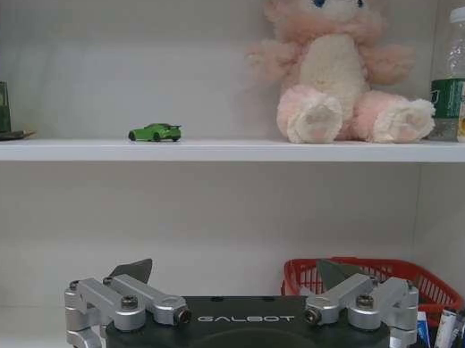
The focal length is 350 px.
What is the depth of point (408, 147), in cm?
39.8
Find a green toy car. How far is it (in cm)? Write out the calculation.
Pixel: (155, 132)
Edges: (129, 132), (181, 132)
Apparent span = 181 − 129 = 52 px
Real span ≈ 7.6 cm
Depth = focal length × real span / apparent span = 350 × 7.6 / 52 = 51.2 cm
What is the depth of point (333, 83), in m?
0.49
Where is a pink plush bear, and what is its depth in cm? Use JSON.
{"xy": [336, 60], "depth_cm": 49.8}
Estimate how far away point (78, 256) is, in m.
0.69
